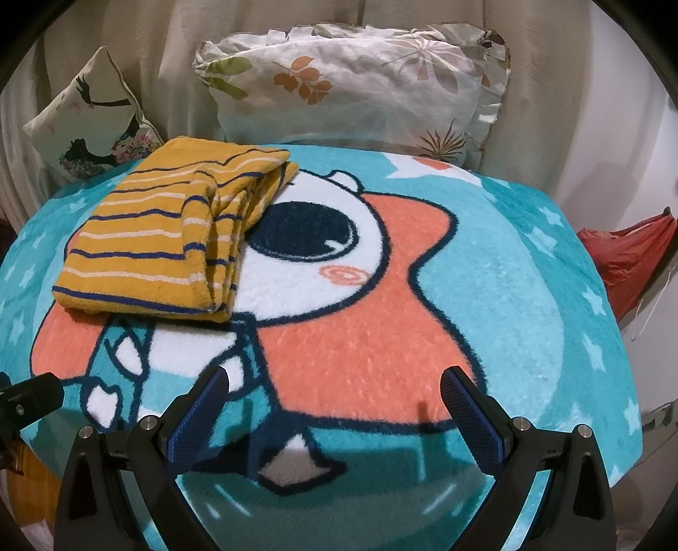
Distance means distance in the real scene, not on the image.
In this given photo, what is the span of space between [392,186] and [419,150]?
13.2 cm

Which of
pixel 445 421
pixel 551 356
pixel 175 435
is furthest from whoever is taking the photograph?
pixel 551 356

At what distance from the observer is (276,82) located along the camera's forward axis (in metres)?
0.28

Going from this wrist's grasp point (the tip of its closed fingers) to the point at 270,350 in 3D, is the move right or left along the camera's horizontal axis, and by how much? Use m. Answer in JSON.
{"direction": "left", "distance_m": 0.045}

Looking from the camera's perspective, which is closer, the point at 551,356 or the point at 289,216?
the point at 551,356

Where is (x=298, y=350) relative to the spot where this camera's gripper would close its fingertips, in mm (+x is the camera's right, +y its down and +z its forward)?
(-26, 3, 45)

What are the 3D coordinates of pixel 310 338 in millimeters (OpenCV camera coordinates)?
(-17, 32, 180)

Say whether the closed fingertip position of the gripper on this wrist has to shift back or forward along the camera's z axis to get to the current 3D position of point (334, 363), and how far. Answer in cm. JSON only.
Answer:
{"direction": "forward", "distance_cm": 4.1}

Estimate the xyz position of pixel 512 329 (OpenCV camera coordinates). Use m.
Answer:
(0.154, 0.033, 0.188)

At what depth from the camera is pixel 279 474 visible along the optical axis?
4.86 inches

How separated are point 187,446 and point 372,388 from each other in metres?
0.12

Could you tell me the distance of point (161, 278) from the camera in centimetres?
15.9

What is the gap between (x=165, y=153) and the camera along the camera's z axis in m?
0.27

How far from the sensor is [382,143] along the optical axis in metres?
0.36

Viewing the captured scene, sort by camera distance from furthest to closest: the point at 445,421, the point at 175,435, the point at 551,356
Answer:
the point at 551,356 → the point at 445,421 → the point at 175,435

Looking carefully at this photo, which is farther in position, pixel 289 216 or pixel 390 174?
pixel 390 174

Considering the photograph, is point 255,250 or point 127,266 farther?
point 255,250

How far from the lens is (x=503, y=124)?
0.30m

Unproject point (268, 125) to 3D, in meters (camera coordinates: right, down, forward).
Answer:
(-0.106, -0.266, 0.350)

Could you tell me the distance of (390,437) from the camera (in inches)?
5.53

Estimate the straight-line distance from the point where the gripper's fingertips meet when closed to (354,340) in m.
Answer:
0.05

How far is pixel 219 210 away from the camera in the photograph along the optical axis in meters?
0.20

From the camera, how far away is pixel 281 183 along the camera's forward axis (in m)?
0.28

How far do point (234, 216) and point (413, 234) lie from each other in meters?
0.17

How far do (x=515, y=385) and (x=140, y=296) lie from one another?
0.29m

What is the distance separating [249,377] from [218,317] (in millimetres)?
48

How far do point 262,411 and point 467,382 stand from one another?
0.12 meters
